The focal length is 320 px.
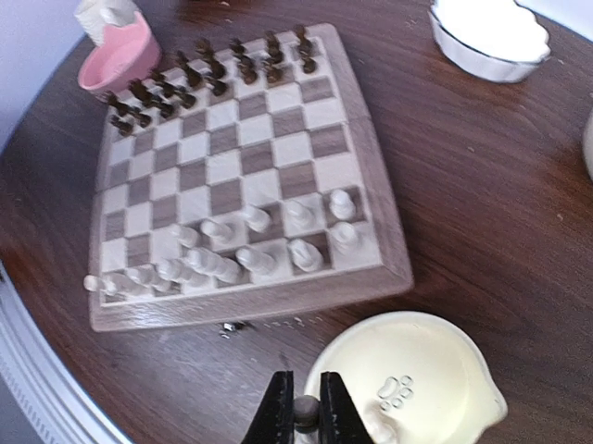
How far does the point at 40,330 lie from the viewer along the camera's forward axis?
0.28 metres

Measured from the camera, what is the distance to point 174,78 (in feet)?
1.05

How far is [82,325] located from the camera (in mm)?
273

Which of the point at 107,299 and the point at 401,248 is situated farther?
the point at 107,299

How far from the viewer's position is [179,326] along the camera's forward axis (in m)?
0.23

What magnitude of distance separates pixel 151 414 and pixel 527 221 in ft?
1.25

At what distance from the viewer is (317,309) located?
219 mm

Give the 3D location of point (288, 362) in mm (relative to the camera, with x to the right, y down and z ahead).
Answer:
(-10, 112, 229)

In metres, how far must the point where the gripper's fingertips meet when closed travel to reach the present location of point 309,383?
0.13

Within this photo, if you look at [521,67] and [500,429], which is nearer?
[500,429]

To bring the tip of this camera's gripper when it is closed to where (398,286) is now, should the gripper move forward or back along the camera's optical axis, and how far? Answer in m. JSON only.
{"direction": "forward", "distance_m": 0.117}

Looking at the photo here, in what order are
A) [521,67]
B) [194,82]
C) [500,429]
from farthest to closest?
[194,82]
[521,67]
[500,429]

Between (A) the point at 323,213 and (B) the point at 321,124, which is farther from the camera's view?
(B) the point at 321,124

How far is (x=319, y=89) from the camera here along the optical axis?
272 millimetres

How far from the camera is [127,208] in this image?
27.2cm

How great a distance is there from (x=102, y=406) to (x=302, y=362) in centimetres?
22.4

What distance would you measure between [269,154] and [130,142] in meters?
0.17

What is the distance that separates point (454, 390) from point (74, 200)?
45.0 centimetres

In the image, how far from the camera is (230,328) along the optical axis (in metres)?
0.24

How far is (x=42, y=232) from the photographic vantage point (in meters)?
0.33

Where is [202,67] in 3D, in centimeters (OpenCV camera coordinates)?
(-11.2, -17.2, 31.5)

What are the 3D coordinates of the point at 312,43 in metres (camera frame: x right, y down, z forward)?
(0.012, -0.185, 0.295)

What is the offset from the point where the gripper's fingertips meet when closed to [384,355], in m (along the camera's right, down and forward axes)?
(0.058, 0.044, 0.116)

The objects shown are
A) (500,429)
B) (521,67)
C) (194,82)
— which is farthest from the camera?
(194,82)

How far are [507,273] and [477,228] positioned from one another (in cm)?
4.6

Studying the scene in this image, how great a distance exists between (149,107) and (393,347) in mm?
337

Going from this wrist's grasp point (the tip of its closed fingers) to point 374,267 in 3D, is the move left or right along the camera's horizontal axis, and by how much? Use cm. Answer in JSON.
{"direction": "right", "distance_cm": 5.0}
